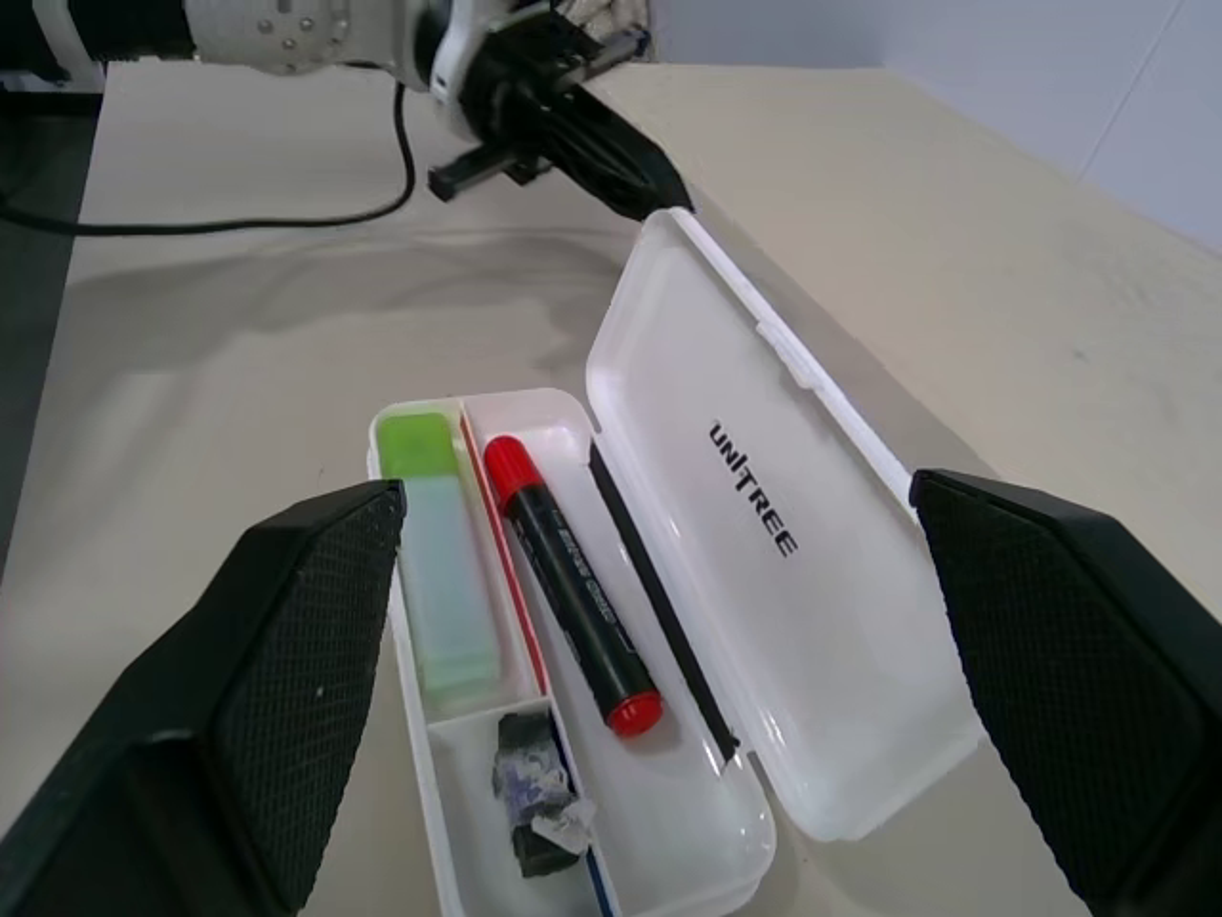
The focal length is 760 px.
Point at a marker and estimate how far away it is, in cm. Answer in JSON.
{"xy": [617, 677], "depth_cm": 22.0}
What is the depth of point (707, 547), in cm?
25.8
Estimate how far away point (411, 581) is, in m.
0.247
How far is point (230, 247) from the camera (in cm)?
39.9
